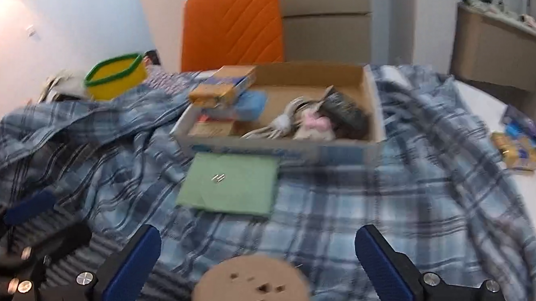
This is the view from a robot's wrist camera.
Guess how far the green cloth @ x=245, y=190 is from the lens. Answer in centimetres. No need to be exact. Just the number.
24
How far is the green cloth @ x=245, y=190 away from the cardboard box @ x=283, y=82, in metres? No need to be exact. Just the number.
0.23
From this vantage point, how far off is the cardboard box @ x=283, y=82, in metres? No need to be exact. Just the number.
0.39
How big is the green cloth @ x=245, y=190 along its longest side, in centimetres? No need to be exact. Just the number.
9
